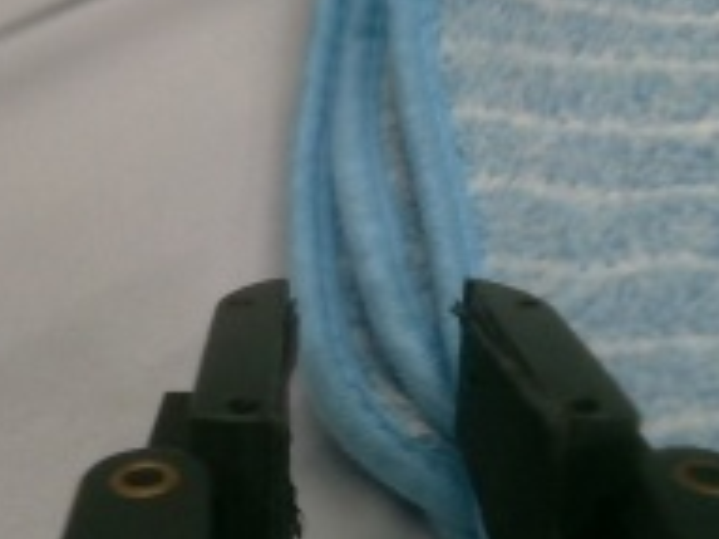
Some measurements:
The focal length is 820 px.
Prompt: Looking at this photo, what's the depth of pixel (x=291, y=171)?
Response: 15.5 cm

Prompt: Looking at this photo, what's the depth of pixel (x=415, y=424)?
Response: 11.4 cm

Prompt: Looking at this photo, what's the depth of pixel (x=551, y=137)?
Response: 15.8 cm

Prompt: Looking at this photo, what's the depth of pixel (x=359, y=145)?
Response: 14.6 cm

